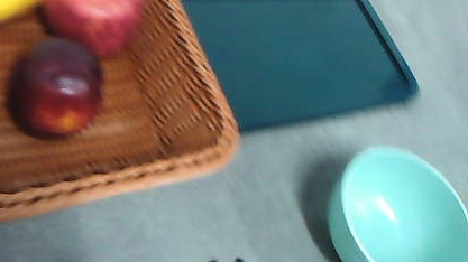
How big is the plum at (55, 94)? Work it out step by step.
Physical size ≈ 6.3 cm
Edge pixels: (50, 136), (63, 39)
Apparent size = √((63 − 50)² + (136 − 39)²) = 98 px
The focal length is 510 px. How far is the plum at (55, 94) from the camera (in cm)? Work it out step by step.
Depth = focal length × physical size ÷ apparent size = 510 × 6.3 ÷ 98 = 32.8 cm
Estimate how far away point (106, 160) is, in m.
0.369
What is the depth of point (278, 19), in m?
0.526
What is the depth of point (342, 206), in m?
0.378
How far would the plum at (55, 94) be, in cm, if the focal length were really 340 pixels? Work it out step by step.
Depth = focal length × physical size ÷ apparent size = 340 × 6.3 ÷ 98 = 21.9 cm
